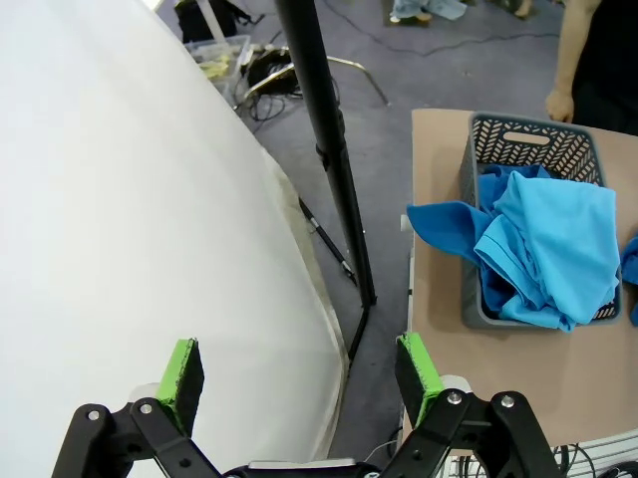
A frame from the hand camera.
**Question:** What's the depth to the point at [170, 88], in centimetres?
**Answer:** About 65.6 cm from the camera.

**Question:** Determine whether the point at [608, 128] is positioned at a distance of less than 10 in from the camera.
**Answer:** no

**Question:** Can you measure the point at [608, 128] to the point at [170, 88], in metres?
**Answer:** The distance is about 1.070 m.

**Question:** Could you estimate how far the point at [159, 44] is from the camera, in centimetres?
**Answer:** About 74.8 cm.

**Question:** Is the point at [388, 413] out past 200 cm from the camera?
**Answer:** no

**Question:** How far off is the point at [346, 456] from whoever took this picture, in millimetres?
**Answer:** Somewhere near 1212 mm.

